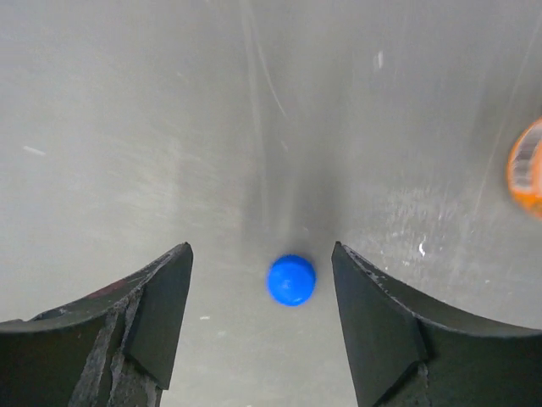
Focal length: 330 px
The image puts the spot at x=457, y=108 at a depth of 185 millimeters.
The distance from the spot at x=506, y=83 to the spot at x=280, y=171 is 134 millimeters.
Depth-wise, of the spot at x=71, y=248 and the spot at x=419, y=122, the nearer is the spot at x=419, y=122.
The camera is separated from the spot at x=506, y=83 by 179 millimeters.
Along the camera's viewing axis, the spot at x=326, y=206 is 207 millimeters out.
